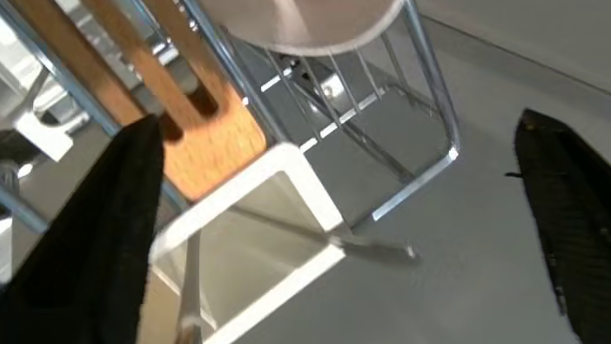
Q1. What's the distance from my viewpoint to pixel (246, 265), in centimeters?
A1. 28.5

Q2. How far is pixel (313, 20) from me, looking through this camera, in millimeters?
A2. 208

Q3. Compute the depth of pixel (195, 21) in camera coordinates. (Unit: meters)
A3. 0.201

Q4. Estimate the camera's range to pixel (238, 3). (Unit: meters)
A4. 0.221

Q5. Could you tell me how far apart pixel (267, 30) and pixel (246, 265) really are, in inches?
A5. 4.8

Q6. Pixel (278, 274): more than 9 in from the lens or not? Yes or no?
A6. Yes.

